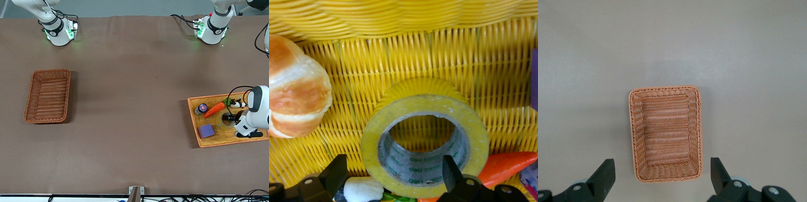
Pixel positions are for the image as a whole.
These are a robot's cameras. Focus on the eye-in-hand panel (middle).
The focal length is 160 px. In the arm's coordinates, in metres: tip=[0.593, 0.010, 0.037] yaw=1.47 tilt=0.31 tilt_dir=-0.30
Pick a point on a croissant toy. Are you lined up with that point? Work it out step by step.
Croissant toy: at (294, 88)
Where the gripper would land: (394, 164)
Error right in the image ≈ -0.073 m
Error up in the image ≈ 0.084 m
Image right, in the arm's axes = (cos(yaw), sin(yaw)) = (cos(1.47), sin(1.47)) = (0.101, 0.995)
Image up, in the arm's axes = (-sin(yaw), cos(yaw)) = (-0.995, 0.101)
Move = error right * image right + error up * image up = -0.073 * (0.101, 0.995) + 0.084 * (-0.995, 0.101) = (-0.091, -0.064) m
New position = tip + move = (0.593, 0.010) + (-0.091, -0.064) = (0.502, -0.054) m
Distance to move = sqrt((-0.091)^2 + (-0.064)^2) = 0.111 m
Lined up (within 0.02 m)? 0.111 >= 0.02, so no
